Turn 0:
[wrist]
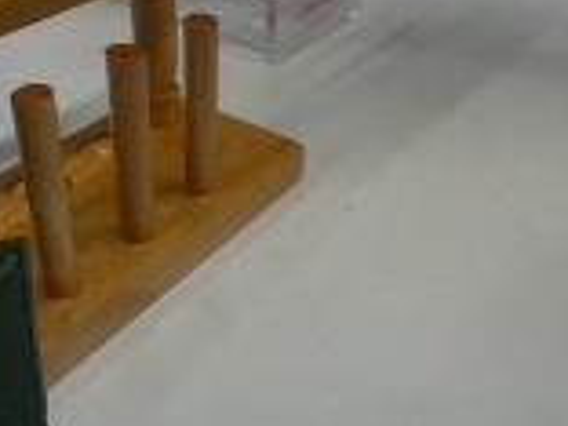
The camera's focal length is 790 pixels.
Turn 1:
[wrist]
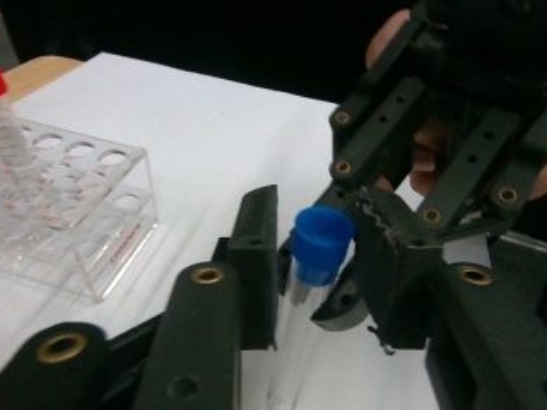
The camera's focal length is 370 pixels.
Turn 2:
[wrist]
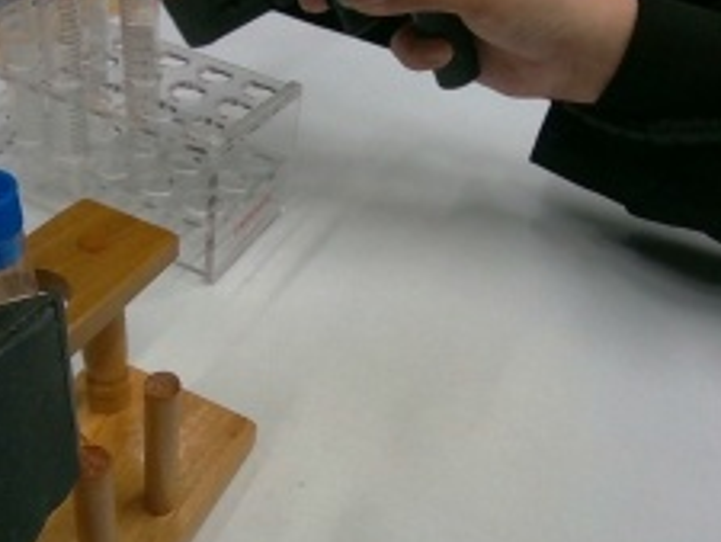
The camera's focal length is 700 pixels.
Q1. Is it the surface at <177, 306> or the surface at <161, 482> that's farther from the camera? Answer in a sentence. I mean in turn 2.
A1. Of the surface at <177, 306> and the surface at <161, 482>, the camera is farther from the surface at <177, 306>.

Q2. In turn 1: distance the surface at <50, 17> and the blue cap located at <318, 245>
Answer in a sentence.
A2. The straight-line distance between the surface at <50, 17> and the blue cap located at <318, 245> is 1.500m.

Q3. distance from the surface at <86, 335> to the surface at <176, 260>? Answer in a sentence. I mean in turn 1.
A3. The segment joining the surface at <86, 335> and the surface at <176, 260> has a length of 0.219m.

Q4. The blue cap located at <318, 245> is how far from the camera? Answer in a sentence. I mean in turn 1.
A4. The blue cap located at <318, 245> sits 0.100m from the camera.

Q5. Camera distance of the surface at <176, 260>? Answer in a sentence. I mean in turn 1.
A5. The surface at <176, 260> lies at roughly 0.275m from the camera.

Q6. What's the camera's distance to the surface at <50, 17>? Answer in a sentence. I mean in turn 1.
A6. Judging by eye, the surface at <50, 17> is 1.238m from the camera.

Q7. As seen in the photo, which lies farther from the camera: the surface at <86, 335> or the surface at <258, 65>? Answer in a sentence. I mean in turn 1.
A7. Of the surface at <86, 335> and the surface at <258, 65>, the more distant from the viewpoint is the surface at <258, 65>.

